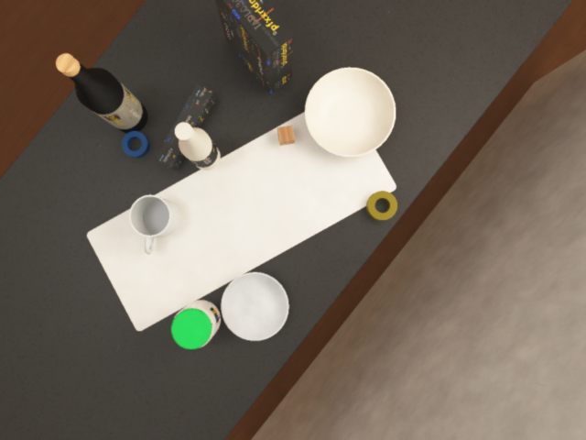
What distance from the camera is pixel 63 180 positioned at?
974mm

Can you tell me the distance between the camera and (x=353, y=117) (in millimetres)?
990

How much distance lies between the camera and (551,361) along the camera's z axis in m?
0.67

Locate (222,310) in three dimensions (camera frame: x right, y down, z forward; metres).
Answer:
(-0.148, 0.190, 0.943)

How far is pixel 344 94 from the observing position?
0.99 meters

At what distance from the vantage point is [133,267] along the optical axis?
3.175 ft

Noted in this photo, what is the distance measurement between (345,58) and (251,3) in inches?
11.24

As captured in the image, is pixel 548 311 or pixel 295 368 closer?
pixel 548 311

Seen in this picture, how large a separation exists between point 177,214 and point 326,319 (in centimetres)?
112.4

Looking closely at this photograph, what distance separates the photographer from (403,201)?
0.99 metres

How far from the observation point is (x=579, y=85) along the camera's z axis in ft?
4.72

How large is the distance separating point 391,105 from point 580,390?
603 mm

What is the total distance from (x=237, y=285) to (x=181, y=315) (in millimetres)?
148

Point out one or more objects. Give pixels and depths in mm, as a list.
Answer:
- bottle (197, 147): 813 mm
- jar (195, 324): 851 mm
- cube (286, 135): 956 mm

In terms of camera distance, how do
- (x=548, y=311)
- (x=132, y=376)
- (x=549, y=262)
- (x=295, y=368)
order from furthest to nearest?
(x=295, y=368), (x=132, y=376), (x=549, y=262), (x=548, y=311)

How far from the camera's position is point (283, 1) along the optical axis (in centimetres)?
100.4

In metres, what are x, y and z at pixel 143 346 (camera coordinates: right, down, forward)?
(-0.324, 0.274, 0.960)

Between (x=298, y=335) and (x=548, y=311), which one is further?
(x=298, y=335)
